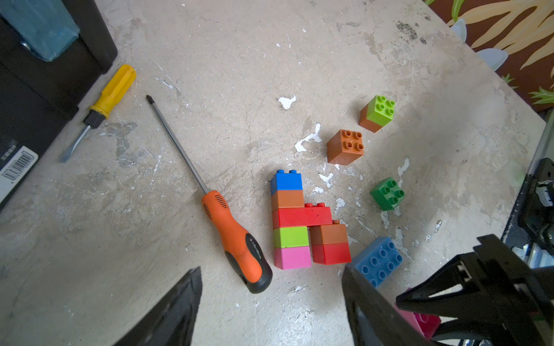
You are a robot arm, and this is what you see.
Q1. lateral delta fingertips to the blue brick at [378, 261]
I need it in cm. Answer in JSON. Use signs: + is right.
A1. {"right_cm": 12.2}

Q2. From the fingertips, how far forward (along the gripper axis) is the pink lego brick at [291, 257]? I need it in cm. Answer in JSON.
A2. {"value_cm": 7.8}

Q3. Fingertips to the orange-handled screwdriver at [241, 246]: how far? I need it in cm. Answer in JSON.
A3. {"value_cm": 10.3}

Q4. Left/right offset of the green brick at [387, 193] with respect to the end effector? I need it in cm. Answer in JSON. Positive means right.
A4. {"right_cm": 15.6}

Q5. how far in front of the tool tip is the blue brick at [378, 261], along the approach
I need it in cm. Answer in JSON.
A5. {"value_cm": 9.7}

Q6. Robot, how far forward along the gripper's pointing direction is the green brick at [387, 193] from your fingertips? I need it in cm. Answer in JSON.
A6. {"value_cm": 16.3}

Q7. The pink lego brick at [291, 257] is on the left or the right of the end effector? Answer in JSON.
A7. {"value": "right"}

